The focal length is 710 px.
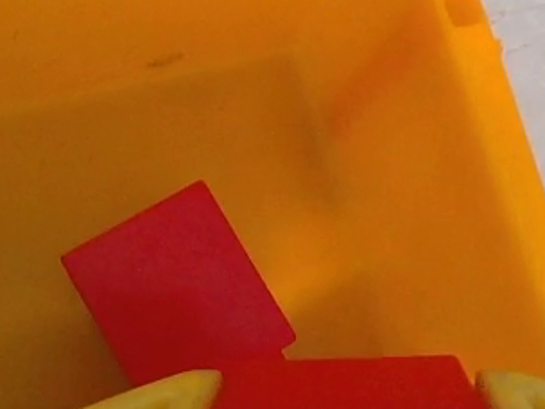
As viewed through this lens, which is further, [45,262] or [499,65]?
[45,262]

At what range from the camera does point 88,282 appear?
5.45 inches

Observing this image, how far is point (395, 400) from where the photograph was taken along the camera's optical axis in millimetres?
83

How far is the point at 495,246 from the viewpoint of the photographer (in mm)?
119

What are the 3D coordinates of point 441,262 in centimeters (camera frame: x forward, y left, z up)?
(14.0, -3.4, -1.2)

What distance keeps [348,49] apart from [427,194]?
4.0 cm

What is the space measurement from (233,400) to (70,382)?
0.092m

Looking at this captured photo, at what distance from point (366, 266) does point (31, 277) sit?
0.260ft

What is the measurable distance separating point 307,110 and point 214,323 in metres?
0.070

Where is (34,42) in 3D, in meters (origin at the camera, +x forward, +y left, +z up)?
(0.142, 0.047, 0.032)

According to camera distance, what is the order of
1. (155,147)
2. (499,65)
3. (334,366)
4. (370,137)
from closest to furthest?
(334,366), (499,65), (370,137), (155,147)

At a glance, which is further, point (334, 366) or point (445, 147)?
point (445, 147)

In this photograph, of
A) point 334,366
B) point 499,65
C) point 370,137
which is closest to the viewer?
point 334,366

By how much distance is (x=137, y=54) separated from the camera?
0.534 feet

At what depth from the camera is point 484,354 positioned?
0.438ft

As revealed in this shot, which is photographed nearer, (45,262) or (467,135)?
(467,135)

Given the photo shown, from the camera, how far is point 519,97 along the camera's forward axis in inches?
8.05

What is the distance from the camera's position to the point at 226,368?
95 millimetres

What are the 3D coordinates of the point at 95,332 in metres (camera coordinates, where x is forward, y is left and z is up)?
(0.169, 0.040, -0.029)

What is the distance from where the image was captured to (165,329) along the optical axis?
13.9 centimetres

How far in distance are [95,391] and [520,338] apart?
0.096m

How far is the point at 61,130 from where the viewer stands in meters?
0.176
